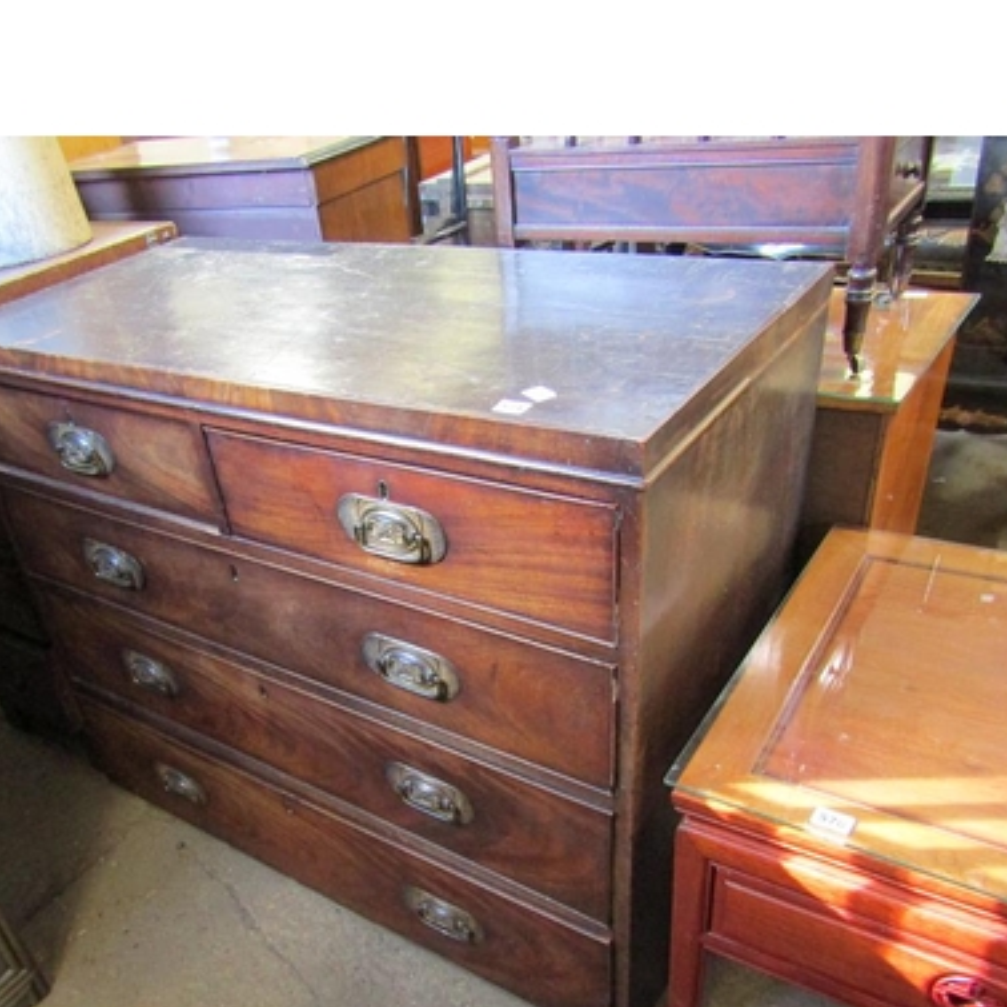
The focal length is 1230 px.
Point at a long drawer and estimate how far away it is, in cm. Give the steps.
Position in the image: (336, 638)
Endpoints: (11, 520), (608, 733)
Size in the image = √((608 - 11)² + (733 - 520)²) = 634 px
Actual size ≈ 80.4 cm
Depth = focal length · actual size / size in the image = 1230 · 80.4 / 634 = 156.0 cm
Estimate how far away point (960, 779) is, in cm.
127.7
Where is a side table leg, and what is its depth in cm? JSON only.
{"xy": [685, 973], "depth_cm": 147.1}
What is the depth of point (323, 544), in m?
1.489
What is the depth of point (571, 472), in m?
1.222
